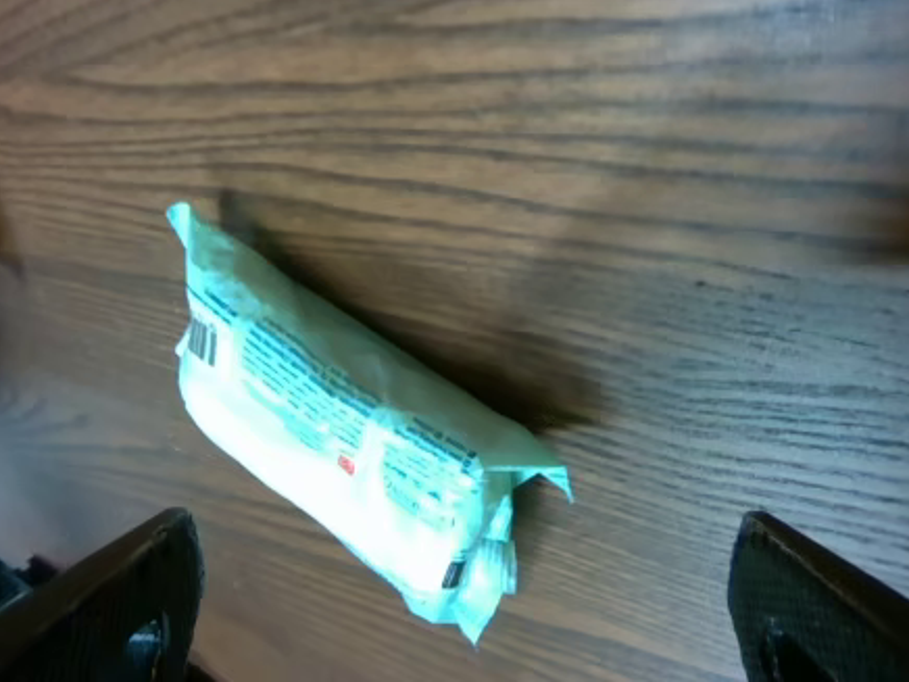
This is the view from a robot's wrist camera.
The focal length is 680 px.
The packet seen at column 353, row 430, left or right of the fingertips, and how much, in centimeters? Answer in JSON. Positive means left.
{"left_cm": 2.5}
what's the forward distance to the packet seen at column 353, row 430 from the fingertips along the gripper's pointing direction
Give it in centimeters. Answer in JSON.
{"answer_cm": 5.9}
